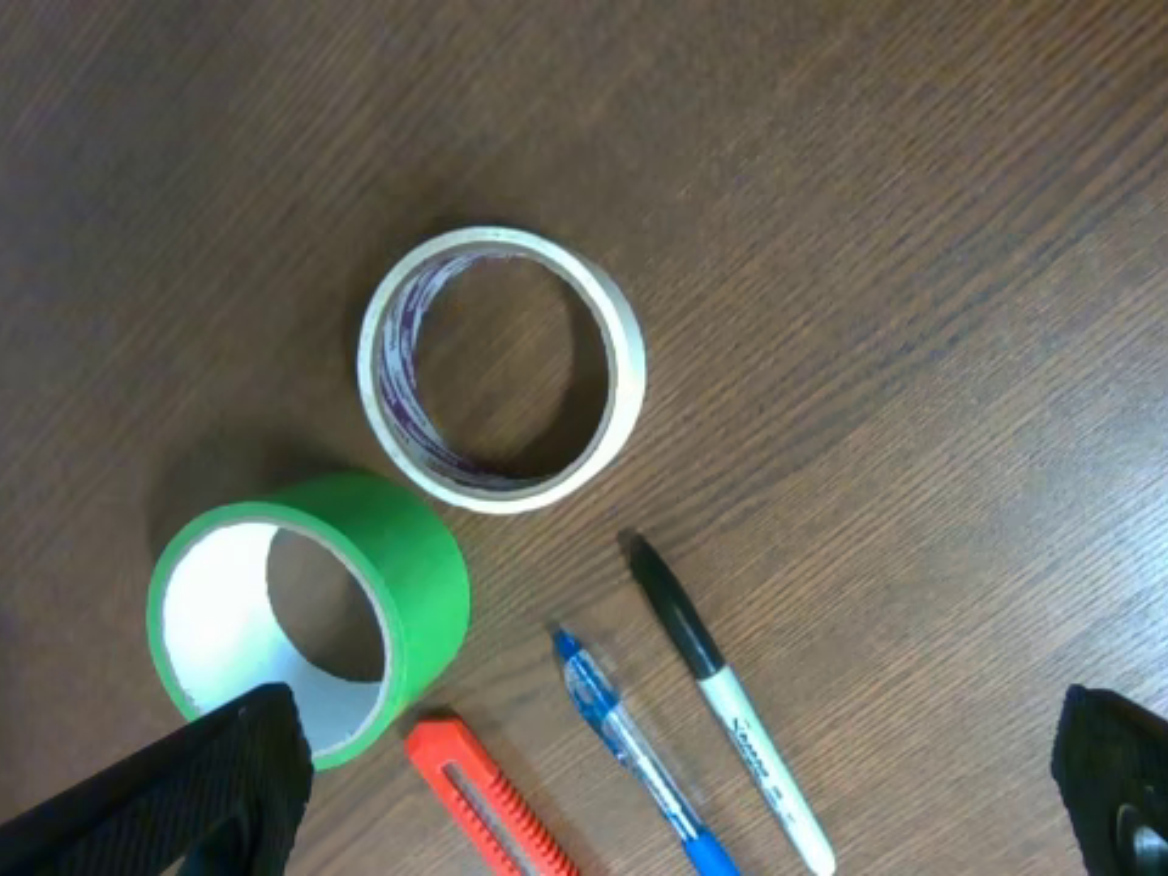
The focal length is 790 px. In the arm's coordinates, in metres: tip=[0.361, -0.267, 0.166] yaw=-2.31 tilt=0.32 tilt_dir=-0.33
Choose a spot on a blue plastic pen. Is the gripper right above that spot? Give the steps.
Blue plastic pen: at (594, 697)
Spot straight below the gripper: (760, 470)
Gap right in the image ≈ -0.056 m
Gap up in the image ≈ -0.082 m
Image right, in the arm's axes = (cos(yaw), sin(yaw)) = (cos(-2.31), sin(-2.31)) = (-0.674, -0.739)
Image up, in the arm's axes = (-sin(yaw), cos(yaw)) = (0.739, -0.674)
Move = gap right * image right + gap up * image up = -0.056 * (-0.674, -0.739) + (-0.082) * (0.739, -0.674) = (-0.023, 0.097) m
Target = tip + move = (0.361, -0.267) + (-0.023, 0.097) = (0.338, -0.170) m
Distance to move = sqrt((-0.023)^2 + 0.097^2) = 0.100 m
Lined up (within 0.02 m)? 0.100 >= 0.02, so no
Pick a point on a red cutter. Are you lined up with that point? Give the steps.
Red cutter: at (444, 750)
Spot straight below the gripper: (760, 470)
Gap right in the image ≈ -0.114 m
Gap up in the image ≈ -0.107 m
Image right, in the arm's axes = (cos(yaw), sin(yaw)) = (cos(-2.31), sin(-2.31)) = (-0.674, -0.739)
Image up, in the arm's axes = (-sin(yaw), cos(yaw)) = (0.739, -0.674)
Move = gap right * image right + gap up * image up = -0.114 * (-0.674, -0.739) + (-0.107) * (0.739, -0.674) = (-0.002, 0.156) m
Target = tip + move = (0.361, -0.267) + (-0.002, 0.156) = (0.359, -0.111) m
Distance to move = sqrt((-0.002)^2 + 0.156^2) = 0.156 m
Lined up (within 0.02 m)? 0.156 >= 0.02, so no
